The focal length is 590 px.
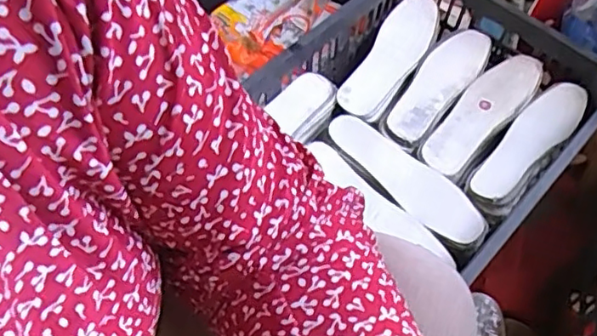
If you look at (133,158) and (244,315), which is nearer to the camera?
(133,158)

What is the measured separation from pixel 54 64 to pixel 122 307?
12.5cm

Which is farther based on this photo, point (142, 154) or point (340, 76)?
point (340, 76)

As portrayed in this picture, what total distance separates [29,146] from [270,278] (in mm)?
147

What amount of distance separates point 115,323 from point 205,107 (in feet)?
0.355

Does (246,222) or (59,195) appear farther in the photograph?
(246,222)

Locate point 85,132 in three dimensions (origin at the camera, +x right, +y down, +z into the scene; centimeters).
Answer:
(-8.0, -1.3, 22.3)

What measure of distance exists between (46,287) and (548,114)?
0.688 meters

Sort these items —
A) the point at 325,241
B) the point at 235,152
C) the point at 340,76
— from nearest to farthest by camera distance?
the point at 235,152
the point at 325,241
the point at 340,76

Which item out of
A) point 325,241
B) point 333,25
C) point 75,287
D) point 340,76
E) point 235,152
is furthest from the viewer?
point 340,76

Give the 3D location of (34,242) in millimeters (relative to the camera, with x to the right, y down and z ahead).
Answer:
(-99, 28, 224)

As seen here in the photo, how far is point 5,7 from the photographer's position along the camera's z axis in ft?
0.630

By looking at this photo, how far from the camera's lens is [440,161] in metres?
0.748

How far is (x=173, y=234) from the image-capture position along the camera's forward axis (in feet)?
0.962

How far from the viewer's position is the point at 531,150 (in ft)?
2.391

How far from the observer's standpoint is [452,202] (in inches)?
27.97

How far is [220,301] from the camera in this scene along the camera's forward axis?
340mm

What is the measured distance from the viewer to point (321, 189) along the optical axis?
1.107ft

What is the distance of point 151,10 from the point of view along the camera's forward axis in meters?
0.230

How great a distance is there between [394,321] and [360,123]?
1.611 feet

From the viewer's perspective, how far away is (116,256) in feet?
0.868

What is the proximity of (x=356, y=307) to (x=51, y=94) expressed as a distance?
178 mm

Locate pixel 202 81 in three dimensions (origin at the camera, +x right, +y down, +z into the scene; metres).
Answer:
(-0.042, -0.038, 0.259)
